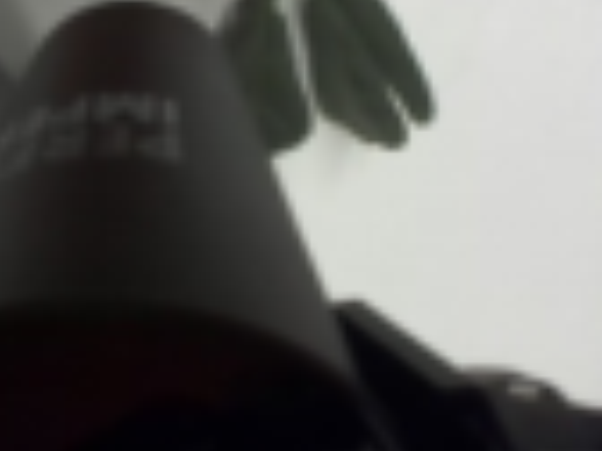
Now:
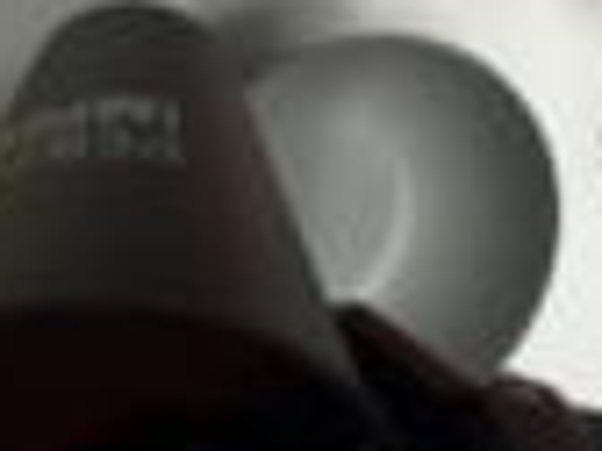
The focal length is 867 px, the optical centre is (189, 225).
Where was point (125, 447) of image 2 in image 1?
on the gripper
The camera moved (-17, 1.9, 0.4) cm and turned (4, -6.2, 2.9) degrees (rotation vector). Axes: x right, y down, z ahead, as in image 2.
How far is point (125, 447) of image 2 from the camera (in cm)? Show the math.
In image 1: it moves with the camera, so can't triangulate
Depth by eye ≈ 10.7 cm
